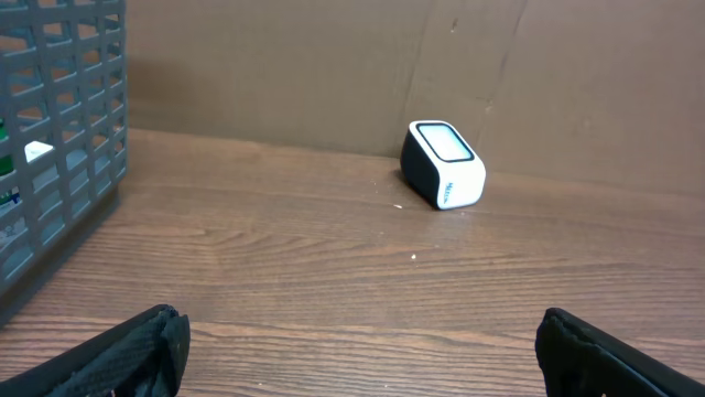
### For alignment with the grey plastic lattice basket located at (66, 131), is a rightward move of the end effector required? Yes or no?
no

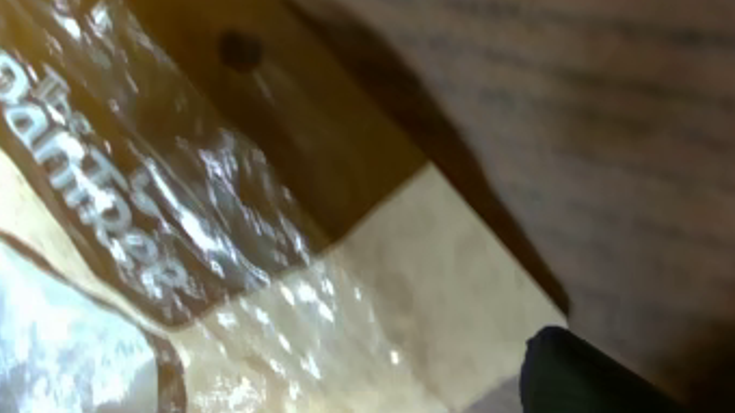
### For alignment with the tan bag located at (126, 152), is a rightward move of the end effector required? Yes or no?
no

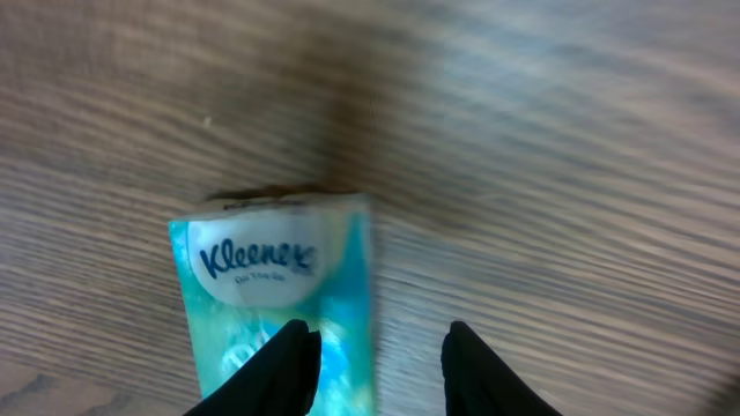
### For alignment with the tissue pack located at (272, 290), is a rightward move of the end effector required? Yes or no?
no

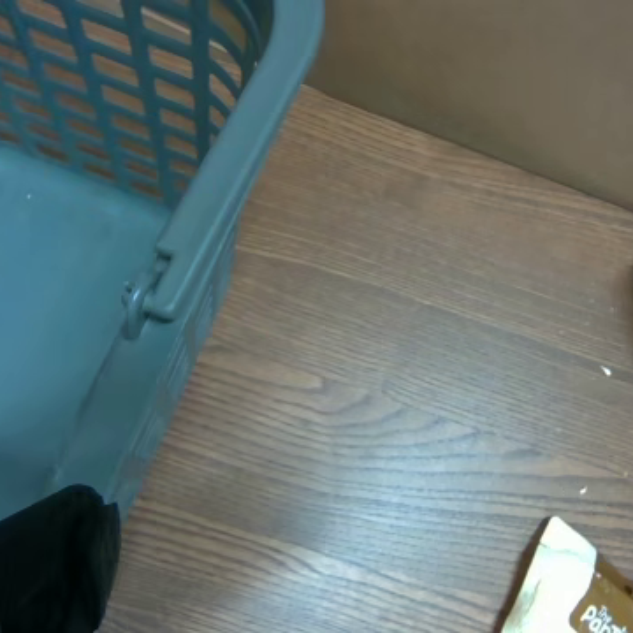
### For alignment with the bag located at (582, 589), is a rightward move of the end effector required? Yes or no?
yes

